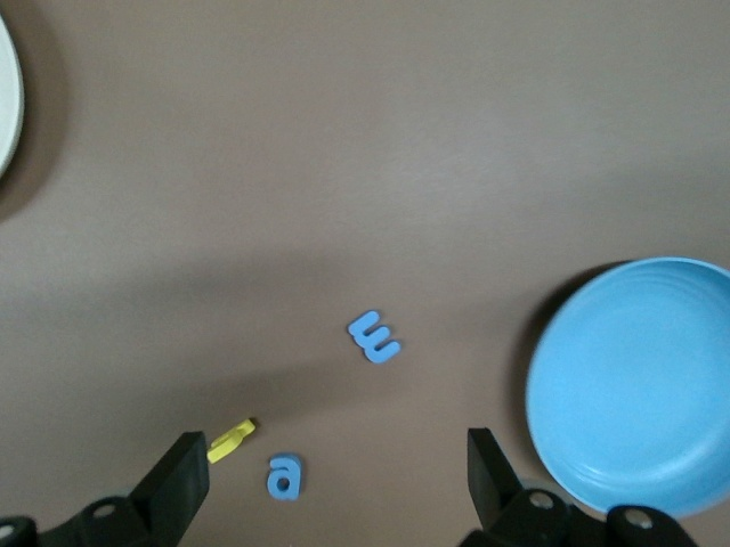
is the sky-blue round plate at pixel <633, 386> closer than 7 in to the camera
No.
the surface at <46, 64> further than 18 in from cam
No.
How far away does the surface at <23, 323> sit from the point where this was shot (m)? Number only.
0.311
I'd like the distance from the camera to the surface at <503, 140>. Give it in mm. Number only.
318
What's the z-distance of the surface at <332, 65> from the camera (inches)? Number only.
12.0
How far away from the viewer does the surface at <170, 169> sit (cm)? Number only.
30.6
